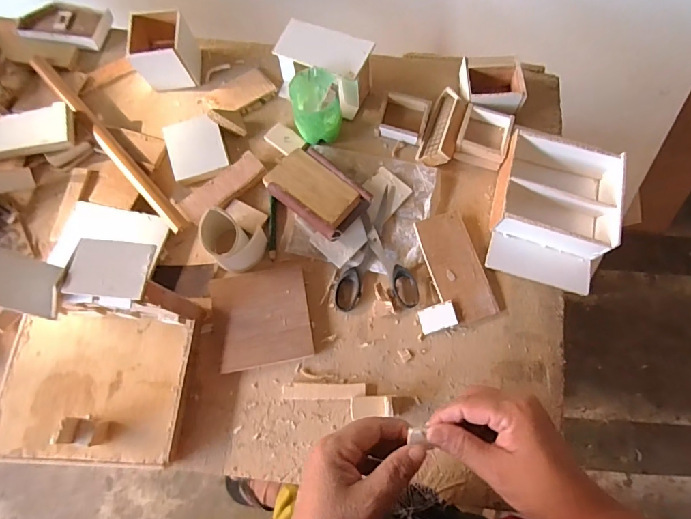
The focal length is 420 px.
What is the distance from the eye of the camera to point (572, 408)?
3.933ft

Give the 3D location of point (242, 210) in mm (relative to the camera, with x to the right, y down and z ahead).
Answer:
(-119, -57, 505)

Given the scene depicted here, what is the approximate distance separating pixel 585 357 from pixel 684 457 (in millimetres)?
378

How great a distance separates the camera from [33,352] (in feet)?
1.46

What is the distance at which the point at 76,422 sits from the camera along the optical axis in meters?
0.40

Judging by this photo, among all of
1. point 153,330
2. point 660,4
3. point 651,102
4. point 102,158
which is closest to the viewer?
point 153,330

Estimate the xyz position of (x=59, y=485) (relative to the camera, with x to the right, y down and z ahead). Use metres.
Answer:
(-0.771, 0.614, 1.203)

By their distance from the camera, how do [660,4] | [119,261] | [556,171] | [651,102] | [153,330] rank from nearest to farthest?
[119,261] < [153,330] < [556,171] < [660,4] < [651,102]

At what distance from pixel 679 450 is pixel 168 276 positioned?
56.58 inches

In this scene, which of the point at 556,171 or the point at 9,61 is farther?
the point at 9,61

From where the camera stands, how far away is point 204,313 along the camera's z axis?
47.0 centimetres

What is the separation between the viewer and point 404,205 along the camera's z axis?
50.1 cm

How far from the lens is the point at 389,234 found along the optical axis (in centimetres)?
49.0

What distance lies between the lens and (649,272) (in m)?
1.39

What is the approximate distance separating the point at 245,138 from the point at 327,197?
0.15 meters

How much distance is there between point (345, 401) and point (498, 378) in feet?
0.54

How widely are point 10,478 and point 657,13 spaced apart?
1.94 meters

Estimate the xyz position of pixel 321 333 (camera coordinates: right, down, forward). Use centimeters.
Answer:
(-2.5, 8.1, 46.0)

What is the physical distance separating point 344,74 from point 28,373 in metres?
0.45

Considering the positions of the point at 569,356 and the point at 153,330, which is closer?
the point at 153,330

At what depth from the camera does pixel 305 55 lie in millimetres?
496

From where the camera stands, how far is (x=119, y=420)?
1.383ft

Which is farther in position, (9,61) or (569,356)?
(569,356)
